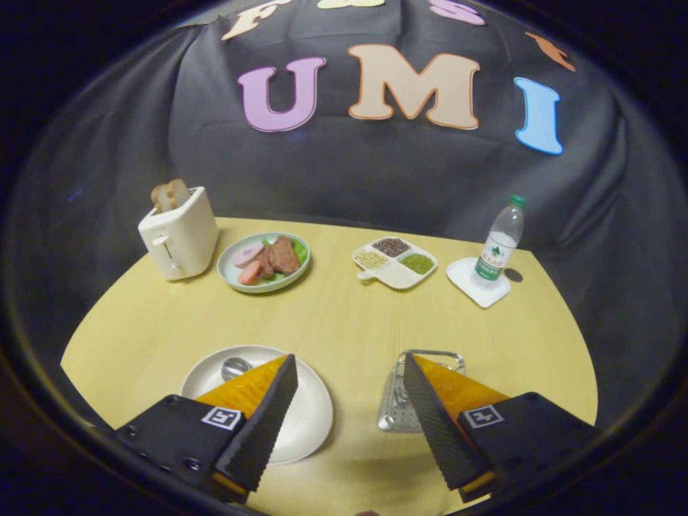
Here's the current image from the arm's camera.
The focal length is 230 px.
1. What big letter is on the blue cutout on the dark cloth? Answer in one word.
I
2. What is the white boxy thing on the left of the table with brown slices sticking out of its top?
It is a toaster with bread in it.
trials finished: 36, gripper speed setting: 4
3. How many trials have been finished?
36 trials have been finished.
4. Where along the depth axis is the small white coaster located at <479, 282>, counting from the camera? Report lengths in inches.
Around 17.2 in.
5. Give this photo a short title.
Gripper over a table of food
6. How much farther than the spoon located at <235, 367> is the divided tray located at <395, 262> from the camera? Report lengths in inches.
by 9.1 in
